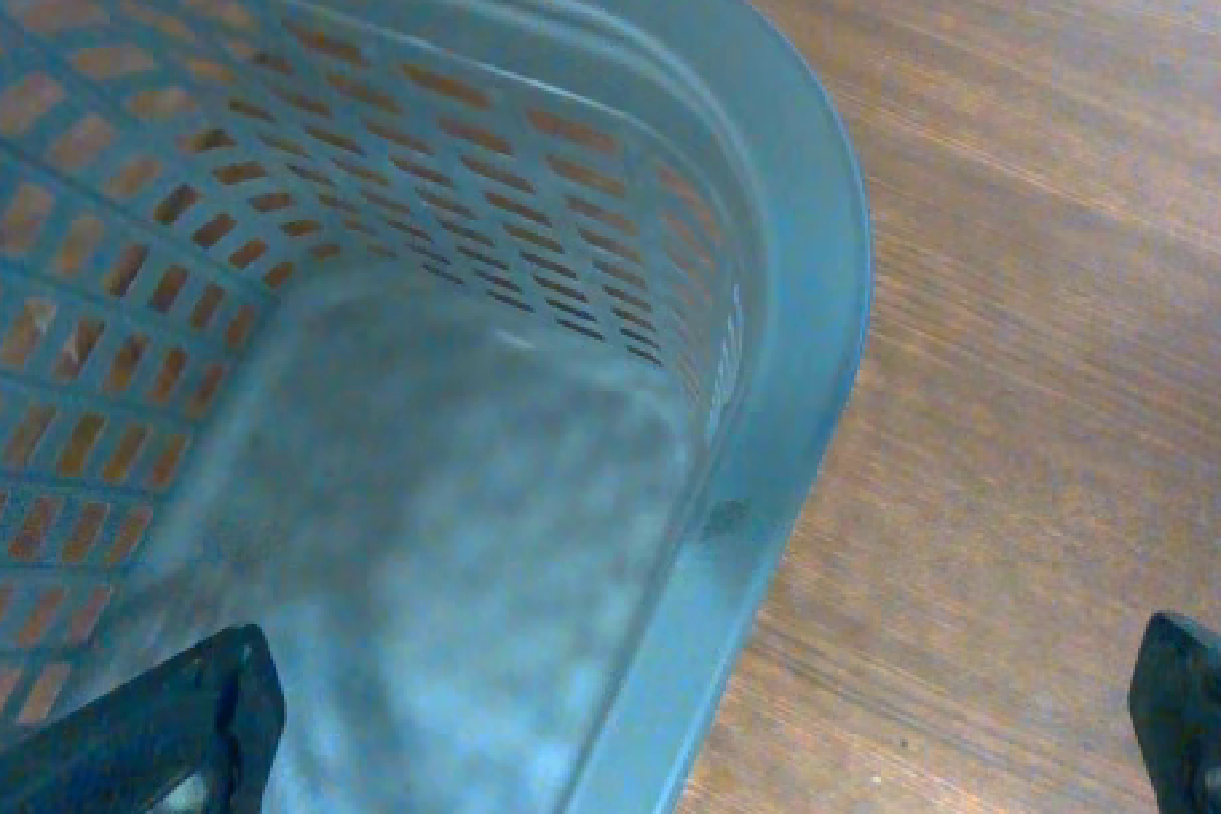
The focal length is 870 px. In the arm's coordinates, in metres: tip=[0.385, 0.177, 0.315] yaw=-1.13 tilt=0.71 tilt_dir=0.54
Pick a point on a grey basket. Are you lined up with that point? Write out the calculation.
Grey basket: pixel (362, 263)
Where the gripper would land if it went straight down: (726, 645)
Error right in the picture ~ -0.197 m
Error up in the picture ~ 0.161 m
Picture right, in the arm's axes = (cos(yaw), sin(yaw)) = (cos(-1.13), sin(-1.13)) = (0.427, -0.904)
Picture up, in the arm's axes = (-sin(yaw), cos(yaw)) = (0.904, 0.427)
Move = error right * picture right + error up * picture up = -0.197 * (0.427, -0.904) + 0.161 * (0.904, 0.427) = (0.061, 0.247) m
New position = tip + move = (0.385, 0.177) + (0.061, 0.247) = (0.446, 0.424) m
Distance to move = sqrt(0.061**2 + 0.247**2) = 0.254 m
Lined up (within 0.02 m)? 0.254 >= 0.02, so no
